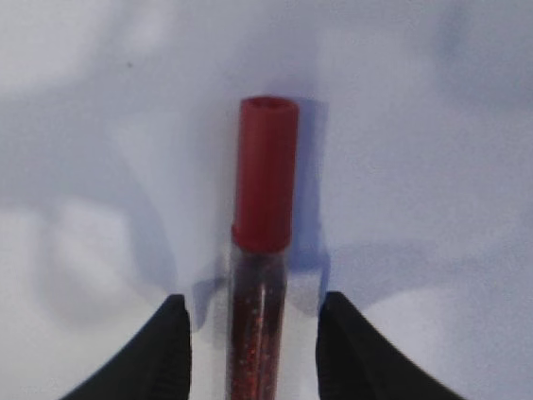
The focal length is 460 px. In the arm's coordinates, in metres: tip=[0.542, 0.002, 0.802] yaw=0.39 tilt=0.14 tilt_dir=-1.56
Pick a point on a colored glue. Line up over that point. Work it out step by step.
Colored glue: at (260, 285)
Where the gripper would land: (251, 307)
Offset right in the image ≈ 0.002 m
Offset up in the image ≈ 0.012 m
Image right, in the arm's axes = (cos(yaw), sin(yaw)) = (cos(0.39), sin(0.39)) = (0.925, 0.380)
Image up, in the arm's axes = (-sin(yaw), cos(yaw)) = (-0.380, 0.925)
Move = offset right · image right + offset up · image up = 0.002 · (0.925, 0.380) + 0.012 · (-0.380, 0.925) = (-0.003, 0.012) m
Goal = tip + move = (0.542, 0.002) + (-0.003, 0.012) = (0.539, 0.014) m
Distance to move = √((-0.003)² + 0.012²) = 0.012 m
Already lined up (within 0.02 m)? 0.012 < 0.02, so yes
